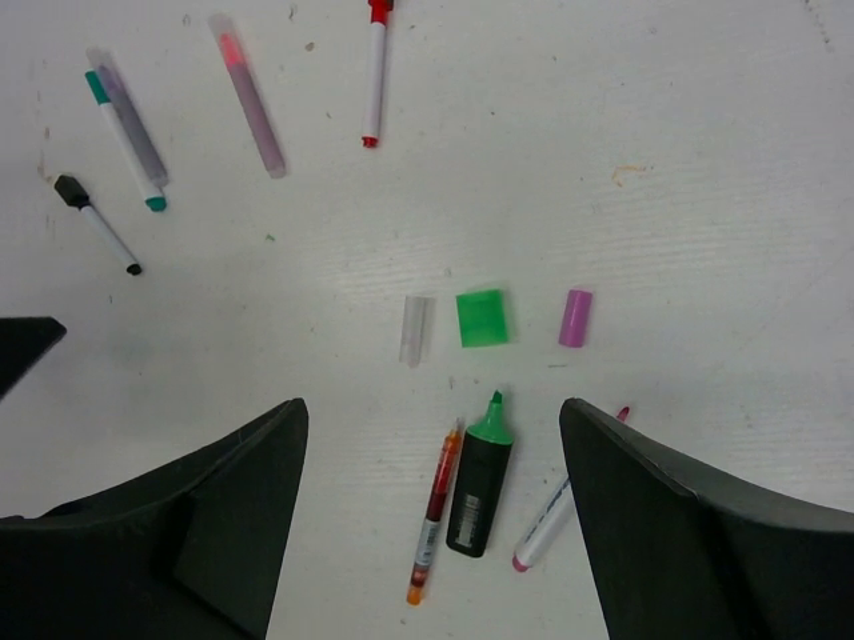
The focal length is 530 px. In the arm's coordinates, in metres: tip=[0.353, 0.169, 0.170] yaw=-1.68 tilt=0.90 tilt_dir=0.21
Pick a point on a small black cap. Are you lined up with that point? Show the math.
Small black cap: at (67, 186)
Going straight down, the gripper lands at: (539, 349)
Offset right in the image ~ -0.362 m
Offset up in the image ~ 0.120 m
Image right, in the arm's axes = (cos(yaw), sin(yaw)) = (cos(-1.68), sin(-1.68)) = (-0.109, -0.994)
Image up, in the arm's axes = (-sin(yaw), cos(yaw)) = (0.994, -0.109)
Move = offset right * image right + offset up * image up = -0.362 * (-0.109, -0.994) + 0.120 * (0.994, -0.109) = (0.159, 0.347) m
New position = tip + move = (0.353, 0.169) + (0.159, 0.347) = (0.512, 0.516) m
Length of the move = sqrt(0.159**2 + 0.347**2) = 0.382 m
Lined up (within 0.02 m)? 0.382 >= 0.02, so no
